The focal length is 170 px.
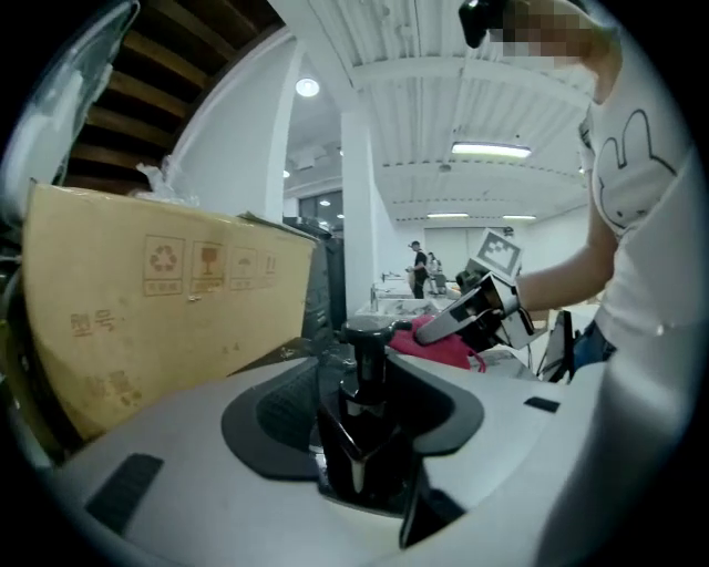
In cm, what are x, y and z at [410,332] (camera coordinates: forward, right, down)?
(22.5, 8.5, 7.8)

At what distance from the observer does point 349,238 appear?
1349 mm

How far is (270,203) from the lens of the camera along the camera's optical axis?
1.903ft

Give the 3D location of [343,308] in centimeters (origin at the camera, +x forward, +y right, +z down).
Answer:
(146.0, -6.4, 26.5)

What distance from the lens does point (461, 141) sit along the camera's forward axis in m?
1.791

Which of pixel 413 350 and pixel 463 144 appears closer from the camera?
pixel 413 350

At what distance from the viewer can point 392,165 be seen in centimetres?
268.5

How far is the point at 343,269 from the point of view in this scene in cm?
155.2

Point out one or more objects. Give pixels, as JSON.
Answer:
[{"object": "black pump soap dispenser", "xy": [361, 431]}]

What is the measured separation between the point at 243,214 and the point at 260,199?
424mm

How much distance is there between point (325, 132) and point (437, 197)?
10.412 ft

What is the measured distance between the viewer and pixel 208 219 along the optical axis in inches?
6.98

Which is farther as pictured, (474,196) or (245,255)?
(474,196)

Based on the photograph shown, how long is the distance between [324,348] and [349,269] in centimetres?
103.3

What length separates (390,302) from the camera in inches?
45.43

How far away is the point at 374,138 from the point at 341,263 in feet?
6.548

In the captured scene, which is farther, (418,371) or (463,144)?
(463,144)

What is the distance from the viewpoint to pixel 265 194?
1.820 ft
